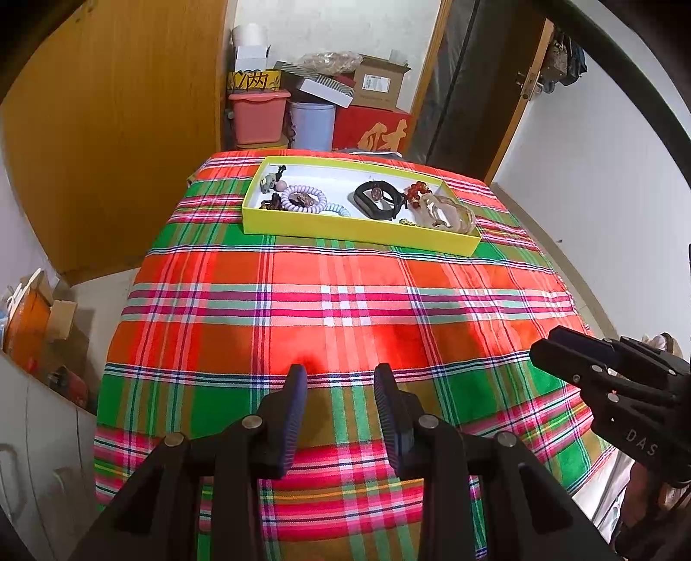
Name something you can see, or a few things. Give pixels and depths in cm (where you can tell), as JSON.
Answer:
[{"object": "lilac spiral plastic hair tie", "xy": [303, 199]}, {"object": "shallow yellow cardboard tray", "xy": [359, 229], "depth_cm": 27.3}]

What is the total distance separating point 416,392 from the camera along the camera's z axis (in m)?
0.192

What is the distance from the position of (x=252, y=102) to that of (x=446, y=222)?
0.827m

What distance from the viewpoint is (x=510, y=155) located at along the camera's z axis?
1530 millimetres

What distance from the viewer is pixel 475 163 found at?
68.38 inches

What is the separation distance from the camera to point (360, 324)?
22.3 centimetres

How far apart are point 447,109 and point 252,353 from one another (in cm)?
202.7

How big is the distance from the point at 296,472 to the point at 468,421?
0.136m

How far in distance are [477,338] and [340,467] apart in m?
0.172

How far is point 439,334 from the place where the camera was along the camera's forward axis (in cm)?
23.0

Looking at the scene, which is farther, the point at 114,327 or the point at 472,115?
the point at 472,115

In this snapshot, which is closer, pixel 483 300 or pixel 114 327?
pixel 483 300

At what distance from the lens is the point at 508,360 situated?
22.3 centimetres

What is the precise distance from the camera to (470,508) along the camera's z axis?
0.041 meters

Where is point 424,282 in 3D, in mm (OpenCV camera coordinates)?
(85, -20, 268)

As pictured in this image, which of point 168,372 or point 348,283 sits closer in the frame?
point 168,372

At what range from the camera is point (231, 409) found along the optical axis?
6.36 inches

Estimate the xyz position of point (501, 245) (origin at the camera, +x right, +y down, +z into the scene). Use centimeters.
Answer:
(24.4, -8.6, 35.0)
